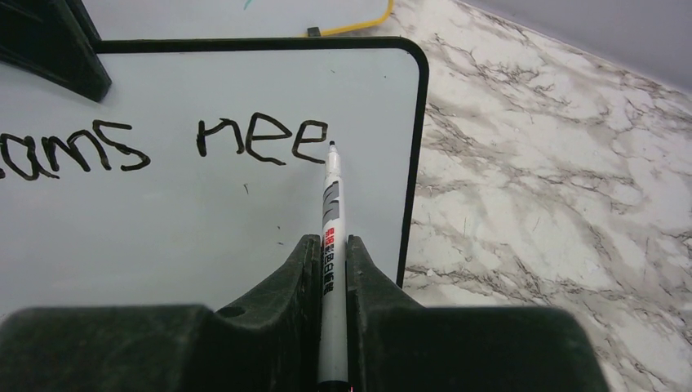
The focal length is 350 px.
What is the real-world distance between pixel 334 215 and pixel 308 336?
0.065 m

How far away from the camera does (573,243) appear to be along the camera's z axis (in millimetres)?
376

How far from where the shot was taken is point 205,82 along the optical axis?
0.178 metres

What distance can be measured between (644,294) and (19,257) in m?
0.536

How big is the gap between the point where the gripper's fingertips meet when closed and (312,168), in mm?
78

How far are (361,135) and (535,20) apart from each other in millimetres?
456

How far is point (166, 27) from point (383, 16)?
24.3cm

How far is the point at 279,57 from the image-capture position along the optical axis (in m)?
0.179

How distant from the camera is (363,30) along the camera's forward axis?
452 millimetres

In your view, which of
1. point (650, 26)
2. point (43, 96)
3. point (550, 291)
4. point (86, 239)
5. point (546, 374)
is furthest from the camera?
point (650, 26)

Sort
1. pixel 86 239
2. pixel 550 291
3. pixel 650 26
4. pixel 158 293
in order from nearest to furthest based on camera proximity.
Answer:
1. pixel 86 239
2. pixel 158 293
3. pixel 550 291
4. pixel 650 26

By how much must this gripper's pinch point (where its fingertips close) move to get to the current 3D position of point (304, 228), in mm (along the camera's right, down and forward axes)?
(-24, 1, 90)

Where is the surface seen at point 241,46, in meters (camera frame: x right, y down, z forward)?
(-0.053, -0.076, 0.174)

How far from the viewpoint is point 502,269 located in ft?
1.160

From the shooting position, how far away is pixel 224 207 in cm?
21.8

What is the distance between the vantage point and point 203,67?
17.5 centimetres

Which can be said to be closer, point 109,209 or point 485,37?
point 109,209

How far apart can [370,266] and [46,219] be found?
0.206 meters

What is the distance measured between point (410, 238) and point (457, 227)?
5.3 centimetres

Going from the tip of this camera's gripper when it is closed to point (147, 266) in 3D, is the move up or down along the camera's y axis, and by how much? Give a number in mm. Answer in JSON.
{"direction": "down", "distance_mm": 26}

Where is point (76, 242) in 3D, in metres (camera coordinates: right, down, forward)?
(-0.166, 0.027, 0.214)

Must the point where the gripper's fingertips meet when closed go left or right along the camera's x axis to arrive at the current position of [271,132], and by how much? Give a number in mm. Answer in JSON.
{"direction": "left", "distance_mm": 38}

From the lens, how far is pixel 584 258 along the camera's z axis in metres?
0.371

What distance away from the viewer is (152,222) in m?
0.214

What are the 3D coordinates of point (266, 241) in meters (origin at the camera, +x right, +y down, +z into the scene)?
(-0.055, 0.028, 0.238)

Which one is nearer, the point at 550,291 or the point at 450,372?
the point at 450,372

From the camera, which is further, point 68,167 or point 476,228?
point 476,228
